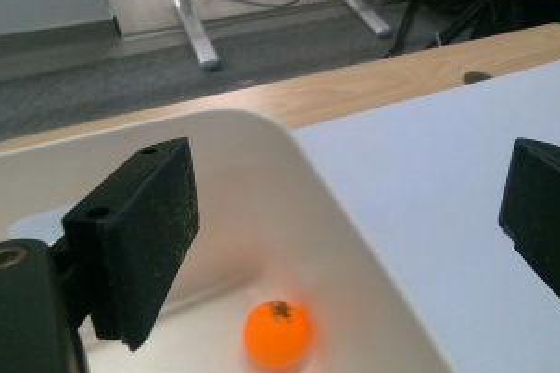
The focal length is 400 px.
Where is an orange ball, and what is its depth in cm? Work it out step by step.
Pixel: (279, 336)
Edge pixels: (243, 336), (312, 336)
Size in the image = 312 - 243 = 69 px
True size: about 4.2 cm
Distance = focal length * true size / size in the image = 400 * 4.2 / 69 = 24.3 cm
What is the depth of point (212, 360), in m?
0.256
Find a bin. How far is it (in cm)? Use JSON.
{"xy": [321, 205], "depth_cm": 17.6}
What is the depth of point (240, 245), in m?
0.267
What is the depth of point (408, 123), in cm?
42.4
